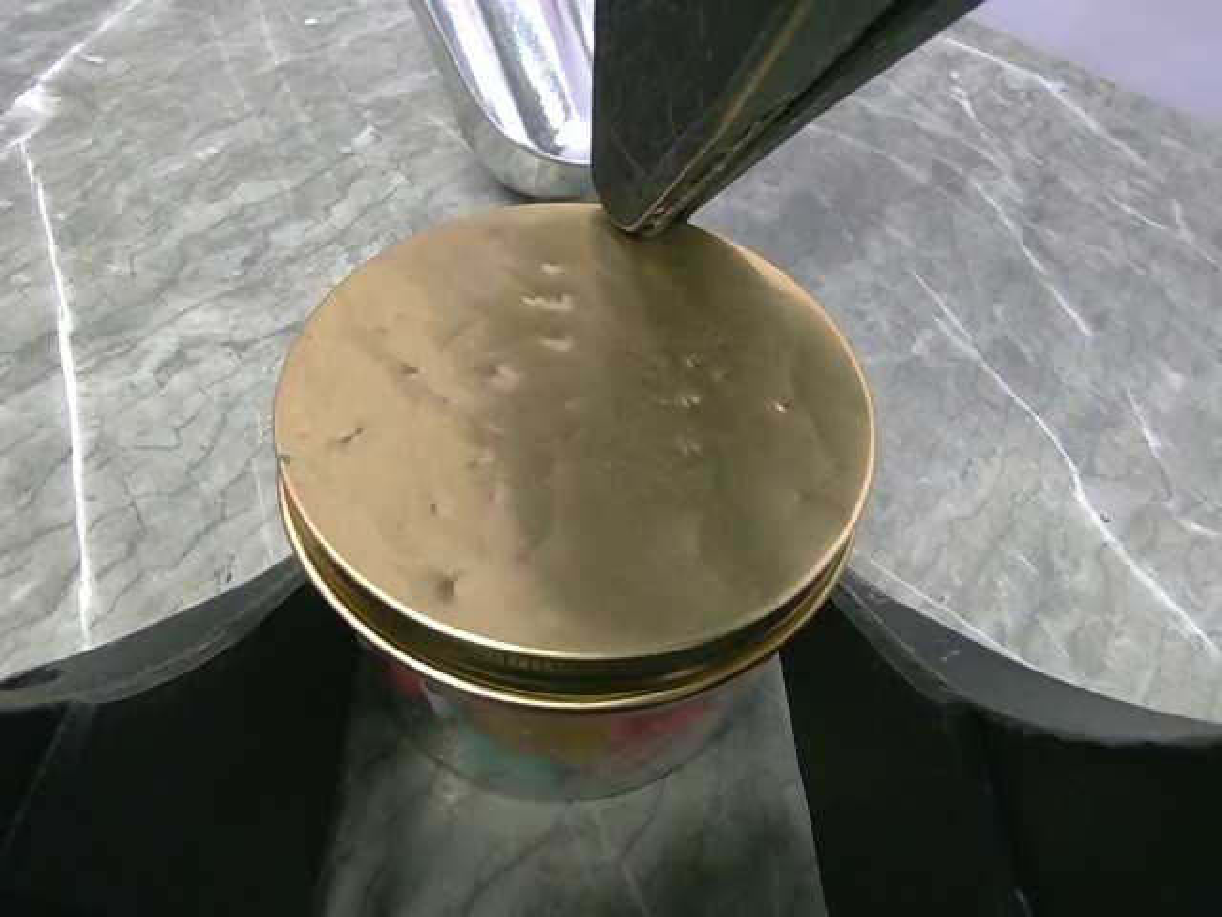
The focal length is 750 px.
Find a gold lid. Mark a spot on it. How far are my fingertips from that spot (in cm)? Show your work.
Where the fingertips would meet: at (578, 552), depth ≈ 14.9 cm
Gold lid: at (573, 440), depth ≈ 9.7 cm
Ahead = object depth - fingertip depth = 9.7 - 14.9 = -5.2 cm
Right of the fingertips ≈ 0.1 cm
Down from the fingertips ≈ -2.1 cm
Total distance = √(ahead² + right² + down²) = √((-5.2)² + 0.1² + (-2.1)²) = 5.6 cm
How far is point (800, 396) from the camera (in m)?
0.10
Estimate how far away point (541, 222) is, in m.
0.12
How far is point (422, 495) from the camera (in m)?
0.09
